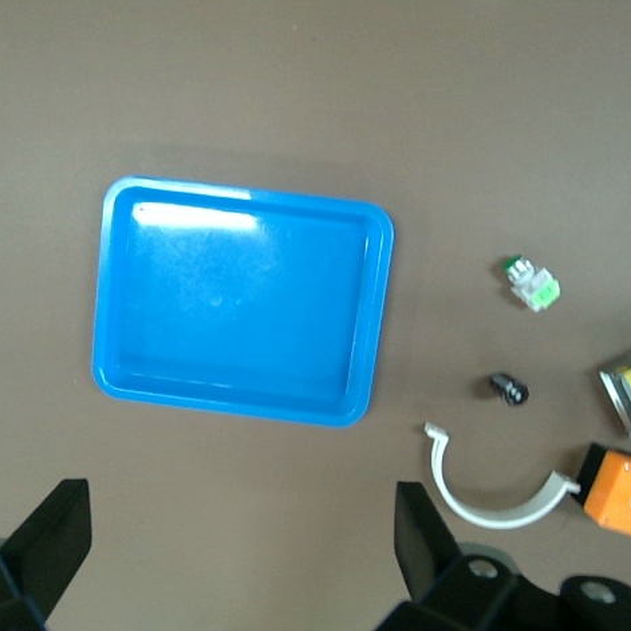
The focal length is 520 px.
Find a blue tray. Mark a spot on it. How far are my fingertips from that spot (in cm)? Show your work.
Where the fingertips would meet: at (242, 511), depth ≈ 16.4 cm
Blue tray: at (118, 296), depth ≈ 62.7 cm
Ahead = object depth - fingertip depth = 62.7 - 16.4 = 46.3 cm
Right of the fingertips ≈ -17.8 cm
Down from the fingertips ≈ -8.5 cm
Total distance = √(ahead² + right² + down²) = √(46.3² + (-17.8)² + (-8.5)²) = 50.3 cm
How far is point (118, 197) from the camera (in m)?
0.59
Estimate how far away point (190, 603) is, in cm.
69.0
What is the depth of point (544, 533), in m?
0.66
